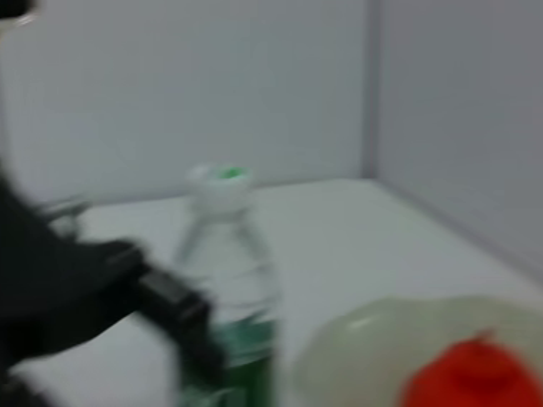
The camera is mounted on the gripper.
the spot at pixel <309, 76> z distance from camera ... 934 millimetres.
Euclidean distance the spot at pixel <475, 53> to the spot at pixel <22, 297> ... 523 millimetres.
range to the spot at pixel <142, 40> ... 858 millimetres.
